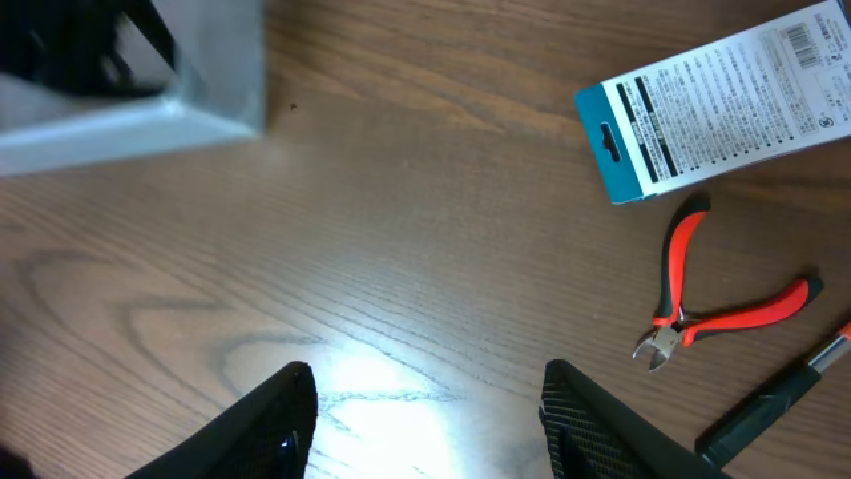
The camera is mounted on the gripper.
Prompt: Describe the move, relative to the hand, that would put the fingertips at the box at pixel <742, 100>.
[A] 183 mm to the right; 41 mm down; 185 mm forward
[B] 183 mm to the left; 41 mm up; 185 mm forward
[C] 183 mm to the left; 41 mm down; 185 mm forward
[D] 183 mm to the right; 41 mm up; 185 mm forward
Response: [D] 183 mm to the right; 41 mm up; 185 mm forward

